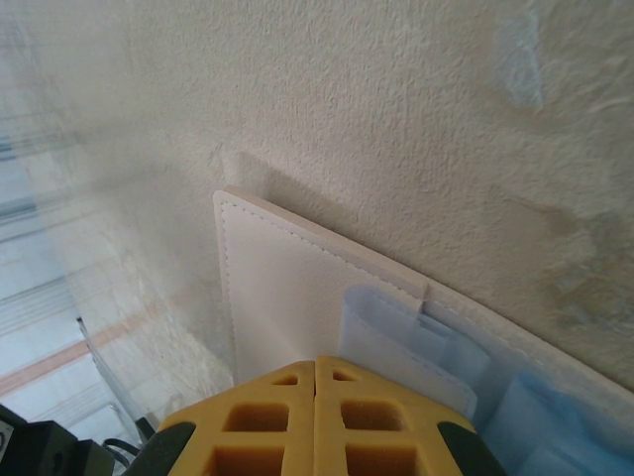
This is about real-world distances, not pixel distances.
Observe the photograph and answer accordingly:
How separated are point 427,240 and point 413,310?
1.4 cm

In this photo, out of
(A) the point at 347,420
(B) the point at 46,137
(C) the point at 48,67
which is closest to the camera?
(A) the point at 347,420

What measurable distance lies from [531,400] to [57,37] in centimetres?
21.9

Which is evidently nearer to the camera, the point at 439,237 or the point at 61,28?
the point at 439,237

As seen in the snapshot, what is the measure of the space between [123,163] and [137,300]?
4.32 inches

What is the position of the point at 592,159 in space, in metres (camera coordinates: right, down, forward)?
(0.034, -0.009, 0.047)

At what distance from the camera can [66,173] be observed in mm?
260

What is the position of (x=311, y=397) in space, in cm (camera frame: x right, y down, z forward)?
(-0.1, 3.0, 7.3)

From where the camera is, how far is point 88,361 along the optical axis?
0.594m

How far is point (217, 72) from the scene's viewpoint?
9.6 centimetres

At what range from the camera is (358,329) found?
8.4 cm

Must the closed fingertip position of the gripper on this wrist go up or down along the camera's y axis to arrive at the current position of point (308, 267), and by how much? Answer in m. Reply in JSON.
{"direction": "up", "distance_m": 0.027}

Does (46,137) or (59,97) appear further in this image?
(46,137)

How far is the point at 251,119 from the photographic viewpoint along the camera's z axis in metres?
0.093

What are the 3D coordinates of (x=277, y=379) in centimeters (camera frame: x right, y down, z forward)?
(-0.8, 3.0, 8.0)

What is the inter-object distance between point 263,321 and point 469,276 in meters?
0.067

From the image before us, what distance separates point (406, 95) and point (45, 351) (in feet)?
2.141

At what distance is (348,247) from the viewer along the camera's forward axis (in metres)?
0.079

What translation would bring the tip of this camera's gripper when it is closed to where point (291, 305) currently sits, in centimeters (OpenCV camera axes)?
(-0.7, -1.6, 0.7)

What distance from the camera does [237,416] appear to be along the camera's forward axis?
0.233ft

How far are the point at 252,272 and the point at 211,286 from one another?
1.85 inches

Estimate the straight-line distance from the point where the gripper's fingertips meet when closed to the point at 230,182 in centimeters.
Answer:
5.7

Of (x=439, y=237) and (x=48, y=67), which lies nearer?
(x=439, y=237)

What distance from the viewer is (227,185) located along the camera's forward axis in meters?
0.102

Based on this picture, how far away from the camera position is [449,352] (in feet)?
0.233

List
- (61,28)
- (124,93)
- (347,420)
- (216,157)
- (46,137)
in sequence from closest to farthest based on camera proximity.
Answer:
1. (347,420)
2. (216,157)
3. (124,93)
4. (61,28)
5. (46,137)

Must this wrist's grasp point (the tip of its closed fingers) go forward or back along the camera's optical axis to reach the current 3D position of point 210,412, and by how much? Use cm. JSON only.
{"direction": "back", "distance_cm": 2.7}
